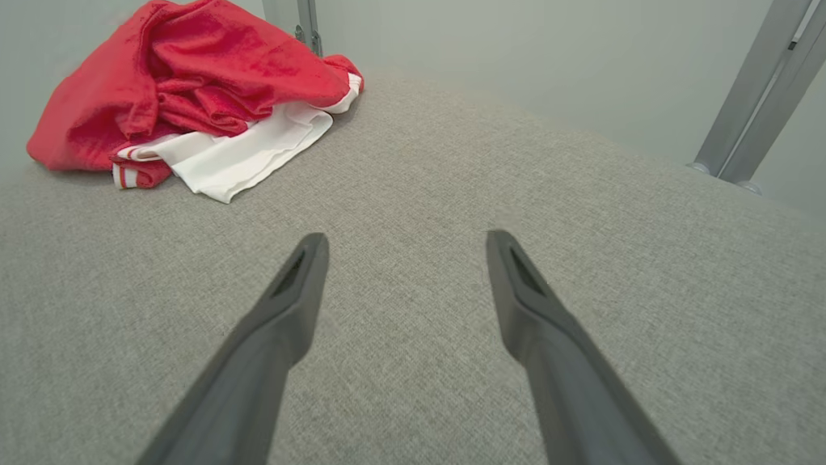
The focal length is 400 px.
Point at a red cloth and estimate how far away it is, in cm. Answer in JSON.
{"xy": [195, 68], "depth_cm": 29.0}
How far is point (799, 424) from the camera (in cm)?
14.6
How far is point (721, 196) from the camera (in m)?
0.274
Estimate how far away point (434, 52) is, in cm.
84.6
